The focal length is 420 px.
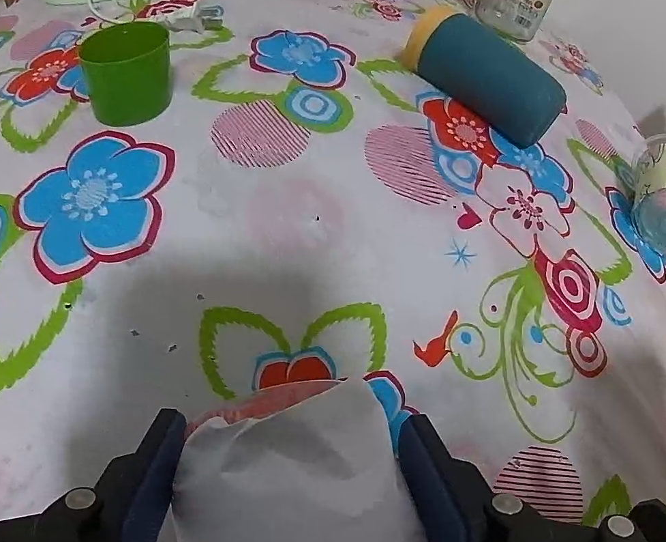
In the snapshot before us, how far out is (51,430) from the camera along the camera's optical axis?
0.122m

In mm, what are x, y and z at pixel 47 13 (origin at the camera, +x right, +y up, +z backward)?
(-261, 258, -277)

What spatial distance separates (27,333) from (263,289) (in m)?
0.104

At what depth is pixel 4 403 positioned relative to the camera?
0.122 meters

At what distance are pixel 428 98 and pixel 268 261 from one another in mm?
175

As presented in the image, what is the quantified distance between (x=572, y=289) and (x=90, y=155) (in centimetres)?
27.4

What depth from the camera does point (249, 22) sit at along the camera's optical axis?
0.290 meters

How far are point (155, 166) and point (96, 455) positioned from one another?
0.140 meters

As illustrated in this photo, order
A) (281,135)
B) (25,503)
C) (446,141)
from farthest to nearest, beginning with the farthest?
(446,141)
(281,135)
(25,503)

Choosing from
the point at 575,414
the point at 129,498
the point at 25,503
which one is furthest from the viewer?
the point at 575,414

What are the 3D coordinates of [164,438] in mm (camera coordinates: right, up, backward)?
(-41, -41, -91)

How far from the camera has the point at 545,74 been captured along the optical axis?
0.238 m

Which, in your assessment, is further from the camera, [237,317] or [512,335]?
[512,335]

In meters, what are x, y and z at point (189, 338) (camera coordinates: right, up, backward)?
(-0.055, -0.026, -0.154)

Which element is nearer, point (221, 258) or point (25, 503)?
point (25, 503)

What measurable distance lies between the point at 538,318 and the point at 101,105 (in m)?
0.258

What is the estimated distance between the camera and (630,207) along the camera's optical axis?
0.897 ft

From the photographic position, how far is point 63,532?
0.054 metres

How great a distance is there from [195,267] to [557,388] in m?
0.176

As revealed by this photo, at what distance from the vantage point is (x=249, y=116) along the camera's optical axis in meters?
0.225

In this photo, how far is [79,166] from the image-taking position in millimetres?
187

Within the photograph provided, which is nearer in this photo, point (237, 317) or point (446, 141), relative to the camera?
point (237, 317)

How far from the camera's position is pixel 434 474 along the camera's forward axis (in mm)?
86
